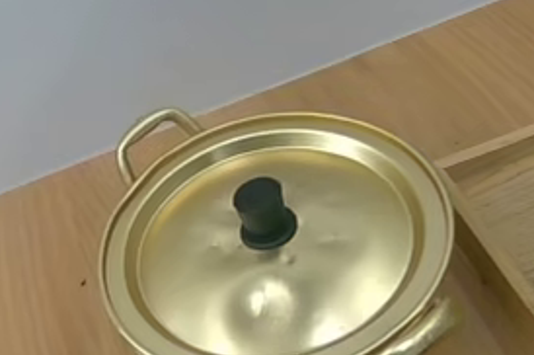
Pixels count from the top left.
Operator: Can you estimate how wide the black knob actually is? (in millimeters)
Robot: 23 millimeters
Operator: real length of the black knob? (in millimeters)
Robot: 33 millimeters
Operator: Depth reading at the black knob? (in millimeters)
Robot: 349 millimeters
